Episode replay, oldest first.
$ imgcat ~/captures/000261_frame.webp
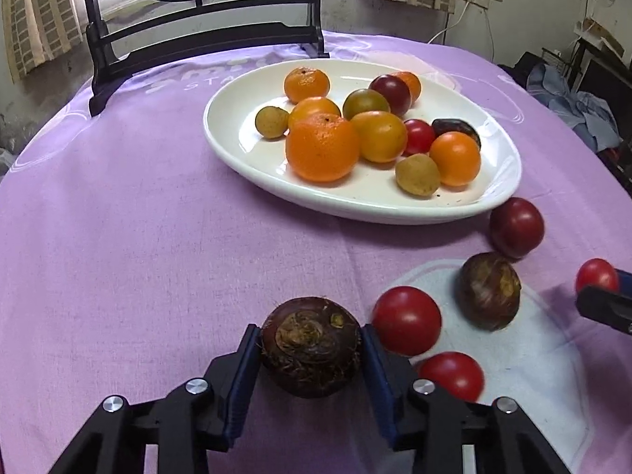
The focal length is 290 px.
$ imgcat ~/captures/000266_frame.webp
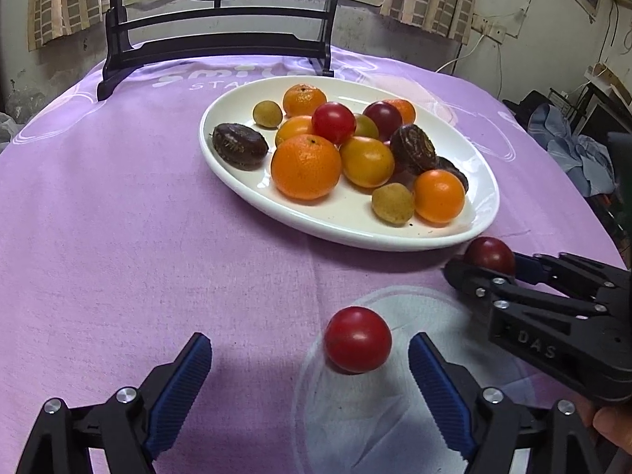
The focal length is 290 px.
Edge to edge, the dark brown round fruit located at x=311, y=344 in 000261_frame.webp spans 3.8 centimeters.
